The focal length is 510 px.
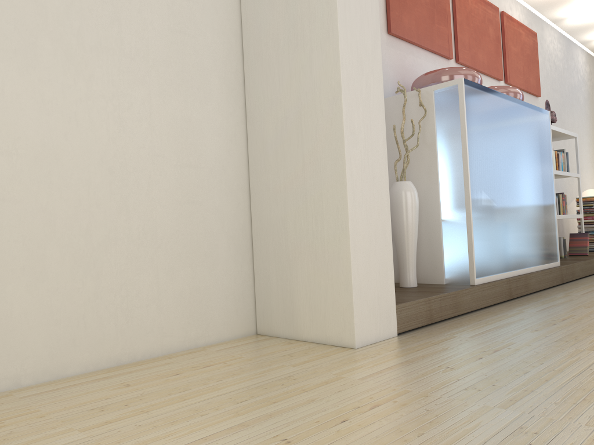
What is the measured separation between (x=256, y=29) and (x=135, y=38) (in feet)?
2.33

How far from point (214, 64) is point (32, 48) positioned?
959 mm

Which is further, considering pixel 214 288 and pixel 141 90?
pixel 214 288

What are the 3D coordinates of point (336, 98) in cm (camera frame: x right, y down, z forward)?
(19, -60, 250)

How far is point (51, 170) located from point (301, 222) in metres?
1.20

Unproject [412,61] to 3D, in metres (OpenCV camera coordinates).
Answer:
(0.97, -1.35, 4.31)

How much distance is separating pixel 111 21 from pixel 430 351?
7.00 ft

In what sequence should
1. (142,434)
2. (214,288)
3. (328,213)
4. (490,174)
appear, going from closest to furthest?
(142,434)
(328,213)
(214,288)
(490,174)

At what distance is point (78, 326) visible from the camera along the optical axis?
224cm

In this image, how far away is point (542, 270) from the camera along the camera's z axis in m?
4.26

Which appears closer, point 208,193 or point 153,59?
point 153,59

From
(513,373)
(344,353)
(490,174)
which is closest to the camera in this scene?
(513,373)

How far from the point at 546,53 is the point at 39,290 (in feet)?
22.0

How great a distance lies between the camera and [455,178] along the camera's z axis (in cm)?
351

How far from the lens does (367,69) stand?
263cm

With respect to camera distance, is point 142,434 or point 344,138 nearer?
point 142,434

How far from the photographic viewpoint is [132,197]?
246cm

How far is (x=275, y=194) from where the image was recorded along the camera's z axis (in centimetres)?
282

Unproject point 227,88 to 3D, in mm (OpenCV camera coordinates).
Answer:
(-394, -754, 2903)

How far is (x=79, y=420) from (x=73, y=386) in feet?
1.49

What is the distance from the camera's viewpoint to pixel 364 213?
255 centimetres

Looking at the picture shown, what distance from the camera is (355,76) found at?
2563 millimetres

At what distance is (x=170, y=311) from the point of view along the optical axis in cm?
257
